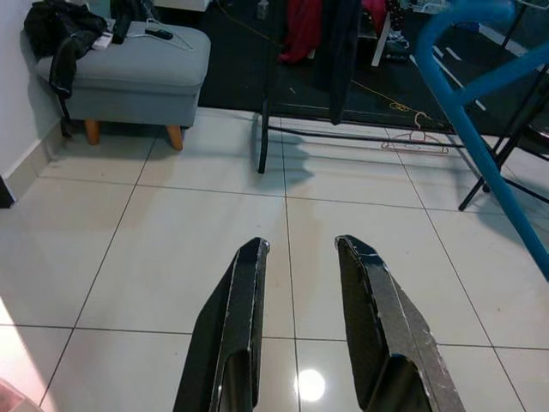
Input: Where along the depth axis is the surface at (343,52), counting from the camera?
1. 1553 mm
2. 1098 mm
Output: 2
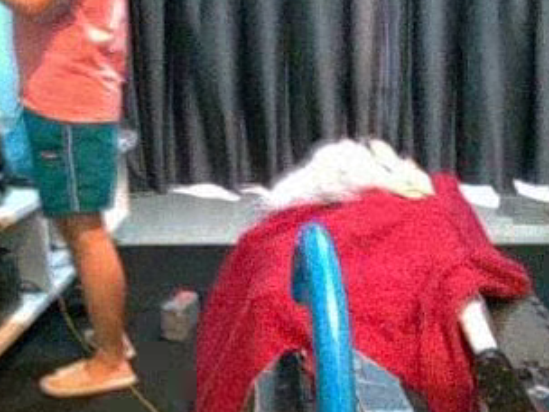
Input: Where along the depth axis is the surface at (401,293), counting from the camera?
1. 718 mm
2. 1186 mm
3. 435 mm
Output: 2
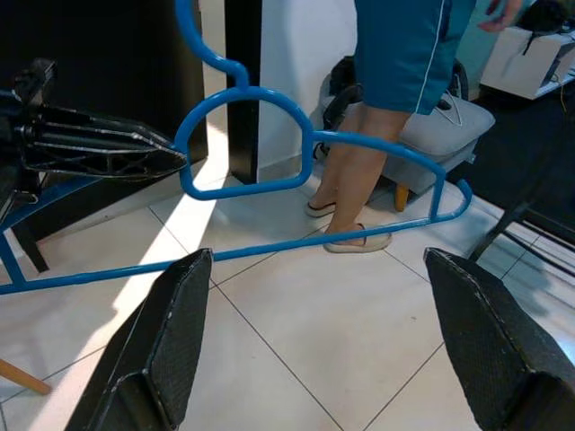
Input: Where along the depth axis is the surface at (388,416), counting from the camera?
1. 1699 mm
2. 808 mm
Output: 2
